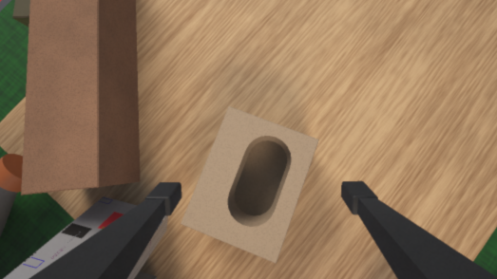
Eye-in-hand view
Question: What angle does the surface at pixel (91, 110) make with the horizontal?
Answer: 1 deg.

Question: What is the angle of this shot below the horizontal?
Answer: 83 deg.

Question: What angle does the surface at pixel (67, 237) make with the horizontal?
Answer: 63 deg.

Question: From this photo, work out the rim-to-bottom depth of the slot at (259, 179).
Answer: 4.2 cm.

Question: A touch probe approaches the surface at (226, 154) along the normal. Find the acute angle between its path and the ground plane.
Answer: 90 deg.

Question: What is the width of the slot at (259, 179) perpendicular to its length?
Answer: 3.5 cm.

